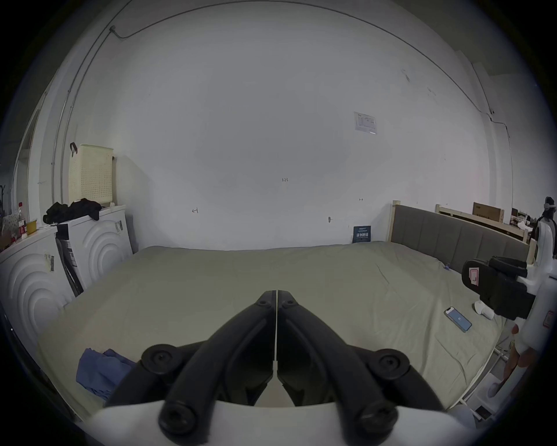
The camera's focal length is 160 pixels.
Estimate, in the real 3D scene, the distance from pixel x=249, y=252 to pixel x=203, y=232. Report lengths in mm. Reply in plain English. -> It comes to 383 mm.
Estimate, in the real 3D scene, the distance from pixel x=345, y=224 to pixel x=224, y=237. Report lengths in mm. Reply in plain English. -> It comes to 914 mm.
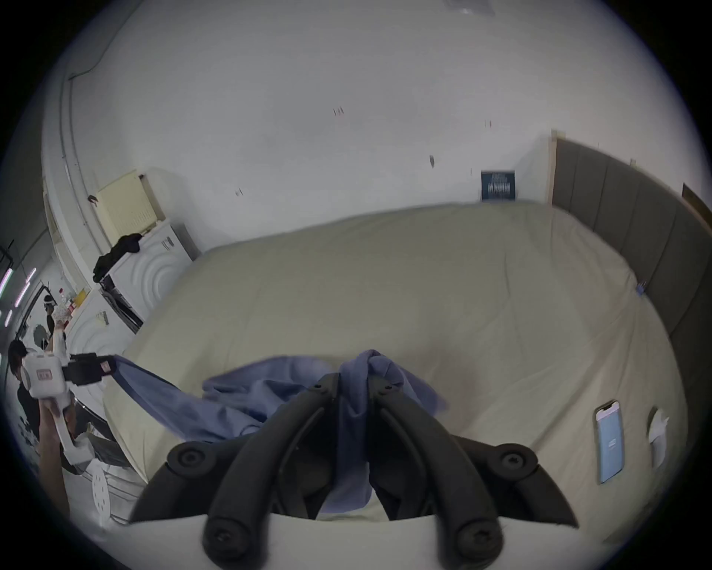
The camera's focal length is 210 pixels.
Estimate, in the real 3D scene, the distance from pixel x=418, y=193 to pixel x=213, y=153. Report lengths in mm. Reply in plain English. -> It comes to 1073 mm.
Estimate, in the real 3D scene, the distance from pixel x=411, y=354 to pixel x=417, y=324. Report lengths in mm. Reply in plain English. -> It comes to 68 mm.
